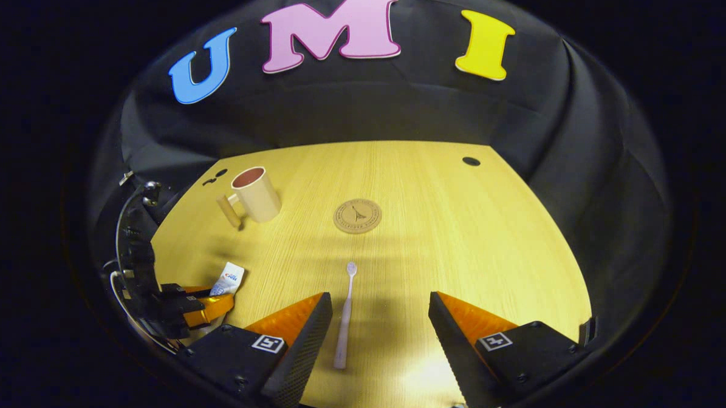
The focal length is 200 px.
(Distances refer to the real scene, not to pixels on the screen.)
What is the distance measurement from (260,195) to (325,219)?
13.9 centimetres

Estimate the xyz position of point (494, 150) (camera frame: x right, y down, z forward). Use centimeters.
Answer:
(47.3, -22.9, 57.2)

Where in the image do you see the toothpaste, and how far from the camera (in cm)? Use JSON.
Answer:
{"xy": [227, 278], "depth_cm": 24.8}

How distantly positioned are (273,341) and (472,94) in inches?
26.76

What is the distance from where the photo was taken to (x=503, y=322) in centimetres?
7.0

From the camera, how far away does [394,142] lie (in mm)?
609

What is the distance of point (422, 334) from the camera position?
188mm

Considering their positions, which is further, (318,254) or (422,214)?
(422,214)

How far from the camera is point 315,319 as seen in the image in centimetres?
10.0

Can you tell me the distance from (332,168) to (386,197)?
194mm

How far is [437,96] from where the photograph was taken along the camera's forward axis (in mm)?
457

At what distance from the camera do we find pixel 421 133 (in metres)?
0.57

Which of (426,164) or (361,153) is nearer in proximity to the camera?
(426,164)

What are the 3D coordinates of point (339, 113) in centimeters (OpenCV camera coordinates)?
(-7.4, -30.9, 52.8)

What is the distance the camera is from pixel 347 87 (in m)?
0.45

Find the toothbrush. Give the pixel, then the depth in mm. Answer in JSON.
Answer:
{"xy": [345, 316], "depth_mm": 214}

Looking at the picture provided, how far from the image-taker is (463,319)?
0.286 feet

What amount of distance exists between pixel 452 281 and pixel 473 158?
1.488ft

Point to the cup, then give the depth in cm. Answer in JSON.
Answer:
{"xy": [255, 194], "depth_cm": 33.4}

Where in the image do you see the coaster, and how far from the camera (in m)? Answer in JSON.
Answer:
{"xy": [357, 215], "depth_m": 0.369}

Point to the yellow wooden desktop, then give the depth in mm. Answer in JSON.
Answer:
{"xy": [468, 243], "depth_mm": 295}
